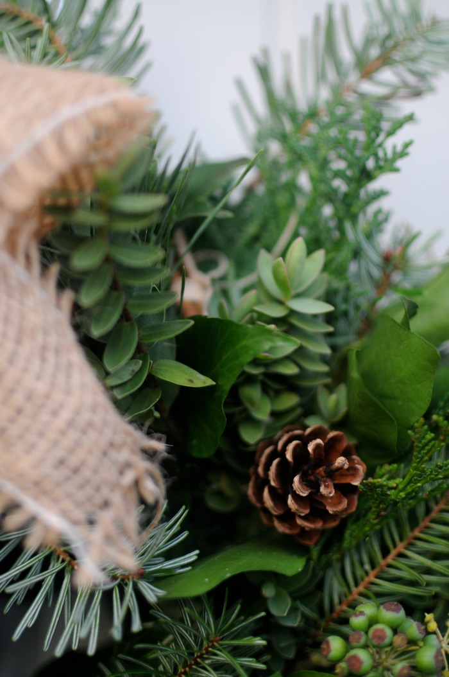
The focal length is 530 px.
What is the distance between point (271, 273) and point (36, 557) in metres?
0.19

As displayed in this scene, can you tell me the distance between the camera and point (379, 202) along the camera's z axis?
507 millimetres

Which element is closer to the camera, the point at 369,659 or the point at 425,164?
the point at 369,659

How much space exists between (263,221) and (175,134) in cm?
15

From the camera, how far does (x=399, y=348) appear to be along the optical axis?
26 cm

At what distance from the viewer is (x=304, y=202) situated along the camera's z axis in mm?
413

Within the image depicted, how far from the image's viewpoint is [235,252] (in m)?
0.40

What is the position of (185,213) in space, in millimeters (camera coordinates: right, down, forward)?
(-24, -78, 332)

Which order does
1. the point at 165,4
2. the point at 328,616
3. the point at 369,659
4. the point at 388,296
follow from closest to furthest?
the point at 369,659 → the point at 328,616 → the point at 388,296 → the point at 165,4

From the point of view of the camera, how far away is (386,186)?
524 mm

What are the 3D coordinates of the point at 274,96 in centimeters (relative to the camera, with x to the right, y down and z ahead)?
(4, -20, 43)

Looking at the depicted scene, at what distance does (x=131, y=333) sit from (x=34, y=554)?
0.15 meters

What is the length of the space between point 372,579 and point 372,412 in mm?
89

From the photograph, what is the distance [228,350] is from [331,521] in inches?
4.1

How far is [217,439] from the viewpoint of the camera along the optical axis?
26 cm

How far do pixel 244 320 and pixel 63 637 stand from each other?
18 centimetres

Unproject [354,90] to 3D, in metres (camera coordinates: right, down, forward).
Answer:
(0.11, -0.20, 0.44)

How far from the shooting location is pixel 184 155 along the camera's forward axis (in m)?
0.28

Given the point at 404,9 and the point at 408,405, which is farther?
the point at 404,9

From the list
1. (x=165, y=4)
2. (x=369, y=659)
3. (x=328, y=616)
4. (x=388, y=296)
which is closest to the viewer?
(x=369, y=659)

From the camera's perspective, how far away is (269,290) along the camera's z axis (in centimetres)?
30

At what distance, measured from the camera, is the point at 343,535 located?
0.97ft

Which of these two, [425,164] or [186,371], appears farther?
[425,164]
